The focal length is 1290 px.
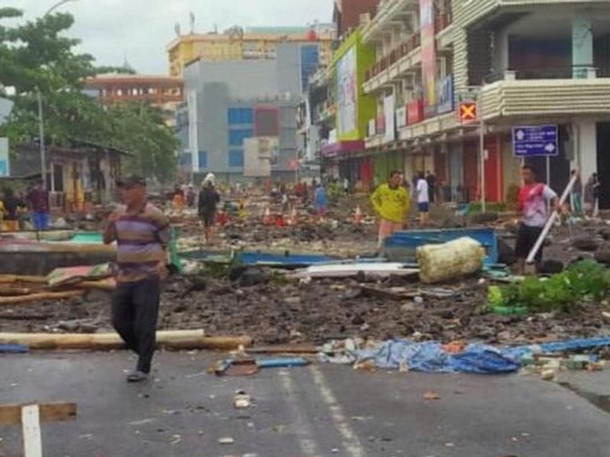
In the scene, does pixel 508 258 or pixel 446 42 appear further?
pixel 446 42

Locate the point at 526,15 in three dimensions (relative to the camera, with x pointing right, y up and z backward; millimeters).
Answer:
(7380, 7076, -42902)

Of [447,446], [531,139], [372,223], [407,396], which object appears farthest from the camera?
[372,223]

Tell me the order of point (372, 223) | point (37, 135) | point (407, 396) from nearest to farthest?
point (407, 396)
point (372, 223)
point (37, 135)

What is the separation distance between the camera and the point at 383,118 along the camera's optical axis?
233ft

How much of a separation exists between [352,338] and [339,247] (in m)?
14.3

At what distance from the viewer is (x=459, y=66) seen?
49184 mm

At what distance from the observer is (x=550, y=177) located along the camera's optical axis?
4506cm

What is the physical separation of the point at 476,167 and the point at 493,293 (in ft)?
130

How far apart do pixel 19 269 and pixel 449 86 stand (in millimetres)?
35087

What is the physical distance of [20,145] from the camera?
4541 centimetres

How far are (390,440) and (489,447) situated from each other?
620mm

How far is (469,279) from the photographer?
17.6 metres

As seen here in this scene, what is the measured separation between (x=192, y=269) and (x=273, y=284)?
1.72m

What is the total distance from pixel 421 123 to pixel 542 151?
27.5 m

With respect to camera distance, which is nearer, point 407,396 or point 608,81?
point 407,396

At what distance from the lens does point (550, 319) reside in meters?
13.5

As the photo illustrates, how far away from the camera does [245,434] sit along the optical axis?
26.9 feet

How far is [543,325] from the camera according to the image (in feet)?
43.0

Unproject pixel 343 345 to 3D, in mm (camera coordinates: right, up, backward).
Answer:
(359, -1100, -12101)

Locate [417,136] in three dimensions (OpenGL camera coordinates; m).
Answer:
(5.16, 4.24, -59.40)

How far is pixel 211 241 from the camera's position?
29579mm

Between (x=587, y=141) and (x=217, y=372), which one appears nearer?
(x=217, y=372)
